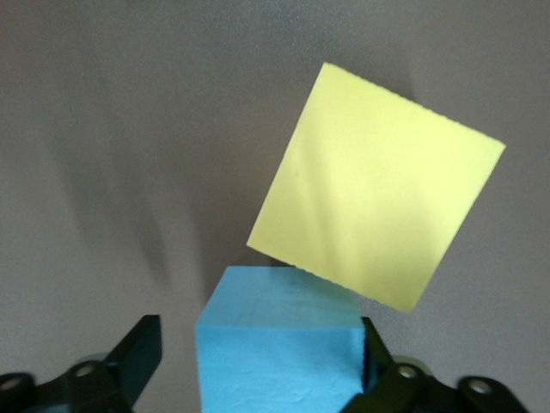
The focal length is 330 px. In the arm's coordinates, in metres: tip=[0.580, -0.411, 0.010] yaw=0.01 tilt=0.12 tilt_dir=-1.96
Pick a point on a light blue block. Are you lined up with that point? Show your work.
Light blue block: at (279, 345)
Spot straight below the gripper: (256, 336)
Offset right in the picture ≈ 0.013 m
Offset up in the picture ≈ 0.023 m (as if seen from straight overhead; perspective puts the point's pixel below the landing spot)
Picture right, in the arm's axes = (cos(yaw), sin(yaw)) = (cos(0.01), sin(0.01)) = (1.000, 0.010)
Picture up, in the arm's axes = (-sin(yaw), cos(yaw)) = (-0.010, 1.000)
Move = offset right × picture right + offset up × picture up = 0.013 × (1.000, 0.010) + 0.023 × (-0.010, 1.000) = (0.013, 0.023) m
New position = tip + move = (0.580, -0.411) + (0.013, 0.023) = (0.593, -0.388) m
Distance to move = √(0.013² + 0.023²) = 0.026 m
Lined up (within 0.02 m)? 0.026 ≥ 0.02, so no
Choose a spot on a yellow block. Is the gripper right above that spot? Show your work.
Yellow block: at (377, 186)
Spot straight below the gripper: (256, 336)
Offset right in the picture ≈ 0.046 m
Offset up in the picture ≈ 0.079 m
Picture right, in the arm's axes = (cos(yaw), sin(yaw)) = (cos(0.01), sin(0.01)) = (1.000, 0.010)
Picture up, in the arm's axes = (-sin(yaw), cos(yaw)) = (-0.010, 1.000)
Move = offset right × picture right + offset up × picture up = 0.046 × (1.000, 0.010) + 0.079 × (-0.010, 1.000) = (0.045, 0.079) m
New position = tip + move = (0.580, -0.411) + (0.045, 0.079) = (0.625, -0.332) m
Distance to move = √(0.045² + 0.079²) = 0.091 m
Lined up (within 0.02 m)? 0.091 ≥ 0.02, so no
